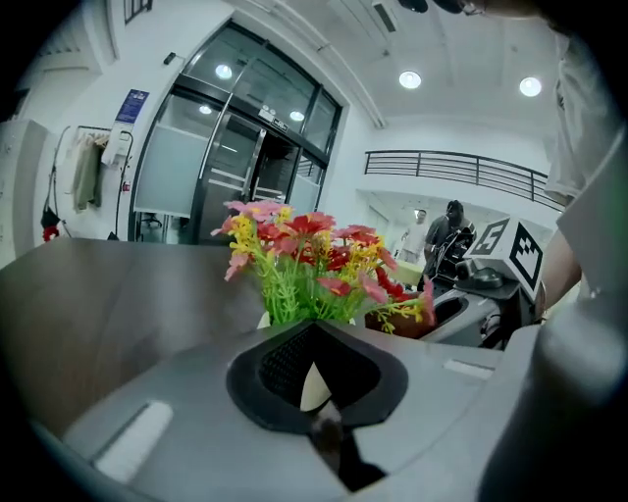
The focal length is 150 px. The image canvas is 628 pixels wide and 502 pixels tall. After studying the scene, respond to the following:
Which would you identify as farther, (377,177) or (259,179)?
(377,177)

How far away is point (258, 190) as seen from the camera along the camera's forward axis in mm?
2421

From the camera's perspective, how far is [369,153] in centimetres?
383.5

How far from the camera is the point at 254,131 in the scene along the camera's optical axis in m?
2.02

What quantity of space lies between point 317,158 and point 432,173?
281.3 centimetres

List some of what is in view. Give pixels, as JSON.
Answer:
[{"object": "cream flower pot", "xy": [310, 383]}]

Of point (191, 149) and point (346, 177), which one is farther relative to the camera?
point (346, 177)

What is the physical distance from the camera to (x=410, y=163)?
3143 mm

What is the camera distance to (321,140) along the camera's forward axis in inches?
123.44

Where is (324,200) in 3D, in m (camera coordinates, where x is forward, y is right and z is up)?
(3.358, 0.241, 1.061)

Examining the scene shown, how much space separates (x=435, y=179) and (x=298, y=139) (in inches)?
126.82

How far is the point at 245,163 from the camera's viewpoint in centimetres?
210.9

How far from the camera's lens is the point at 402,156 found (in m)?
3.26

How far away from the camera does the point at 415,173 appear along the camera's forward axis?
3091 millimetres

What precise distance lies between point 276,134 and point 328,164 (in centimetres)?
147.2

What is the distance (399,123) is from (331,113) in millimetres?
2129

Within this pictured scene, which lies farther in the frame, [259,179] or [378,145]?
[378,145]

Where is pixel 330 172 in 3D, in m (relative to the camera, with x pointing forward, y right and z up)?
(3.281, 0.384, 1.750)
